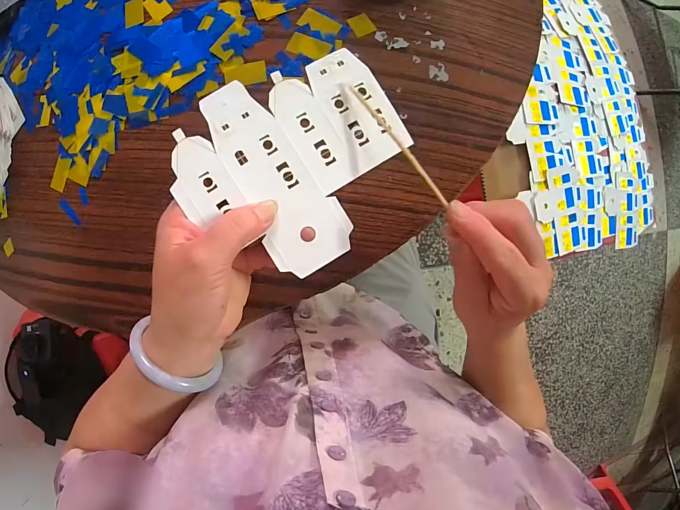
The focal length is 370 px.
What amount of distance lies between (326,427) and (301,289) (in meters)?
0.115

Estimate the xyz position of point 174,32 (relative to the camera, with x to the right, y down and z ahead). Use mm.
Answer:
(-147, -210, 268)

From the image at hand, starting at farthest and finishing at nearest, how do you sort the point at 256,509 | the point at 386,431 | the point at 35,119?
the point at 35,119
the point at 386,431
the point at 256,509

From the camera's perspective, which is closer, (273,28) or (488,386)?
(273,28)

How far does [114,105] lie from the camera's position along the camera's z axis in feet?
0.893

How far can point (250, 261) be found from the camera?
0.265 m

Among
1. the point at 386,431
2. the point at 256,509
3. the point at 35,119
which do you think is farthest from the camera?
the point at 35,119

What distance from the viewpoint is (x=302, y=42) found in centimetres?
27.7

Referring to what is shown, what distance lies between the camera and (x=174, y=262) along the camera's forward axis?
19.9 centimetres

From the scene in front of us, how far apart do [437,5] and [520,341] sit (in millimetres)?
314

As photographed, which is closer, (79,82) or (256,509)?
(256,509)

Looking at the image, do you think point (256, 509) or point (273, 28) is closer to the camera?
point (256, 509)

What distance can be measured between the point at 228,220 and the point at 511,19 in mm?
333

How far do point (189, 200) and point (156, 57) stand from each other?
0.568ft

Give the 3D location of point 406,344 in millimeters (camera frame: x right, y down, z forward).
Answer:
(80, 105, 418)

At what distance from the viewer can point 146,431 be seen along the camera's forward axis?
0.235m

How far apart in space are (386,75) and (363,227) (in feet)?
0.435

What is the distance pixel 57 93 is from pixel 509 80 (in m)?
0.452

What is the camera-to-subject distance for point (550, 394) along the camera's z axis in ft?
3.718

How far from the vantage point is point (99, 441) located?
0.232 meters

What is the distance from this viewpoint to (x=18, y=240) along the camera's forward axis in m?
0.285

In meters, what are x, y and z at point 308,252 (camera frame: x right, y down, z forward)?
(-0.020, -0.002, 0.237)

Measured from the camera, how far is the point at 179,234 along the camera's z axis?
0.694 feet
